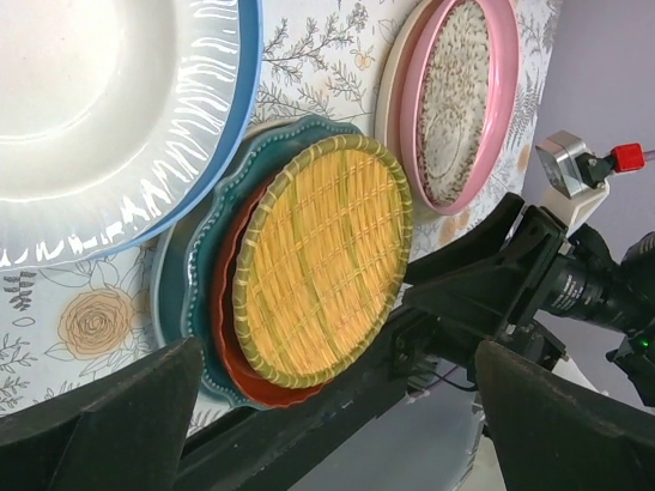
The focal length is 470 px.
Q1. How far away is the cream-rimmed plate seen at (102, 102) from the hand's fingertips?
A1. 6.6 in

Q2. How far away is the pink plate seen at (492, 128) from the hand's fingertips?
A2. 16.3 in

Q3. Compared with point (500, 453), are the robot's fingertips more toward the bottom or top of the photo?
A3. top

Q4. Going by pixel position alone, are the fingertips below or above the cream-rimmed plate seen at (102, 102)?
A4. below

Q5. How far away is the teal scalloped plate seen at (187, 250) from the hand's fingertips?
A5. 5.2 in

